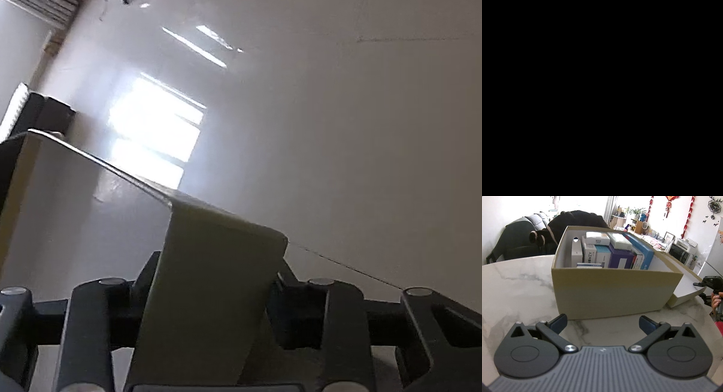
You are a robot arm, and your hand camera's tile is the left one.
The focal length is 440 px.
What is the depth separation between point column 71, row 382 and point column 281, row 287, the farther of the two? Roughly is fine.

4 cm

what's the gap in depth from point column 217, row 44 to point column 120, row 74
Roughly is fine.

71 cm

Depth reading at point column 452, row 239? Roughly is fine.

80 cm

Depth of point column 250, row 91 from the viewer? Roughly is fine.

147 cm

depth of point column 474, row 133
Roughly is fine.

82 cm

How long would a straight line from point column 71, row 382 to point column 474, row 133 be? Roughly is fine.

92 cm

From point column 281, row 287, how far is point column 217, row 44? Roughly is fine.

175 cm

